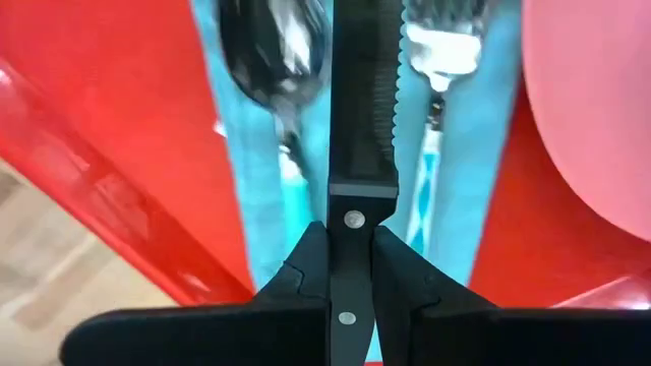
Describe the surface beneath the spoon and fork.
A blue napkin on a shiny red surface

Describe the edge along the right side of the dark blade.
Serrated, with small scallops

Of the two, the spot at pixel x=318, y=84 and the spot at pixel x=287, y=212, which is closest to the camera?
the spot at pixel x=318, y=84

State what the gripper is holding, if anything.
The gripper is holding a dark knife by its handle.

Depth reading at the spot at pixel x=591, y=92 in centimetres?
12.2 centimetres

What's the camera's distance to the fork at x=445, y=49 in centimetres?
12.3 centimetres

The black-handled knife at x=358, y=113 — depth in centimetres?
9.3 centimetres

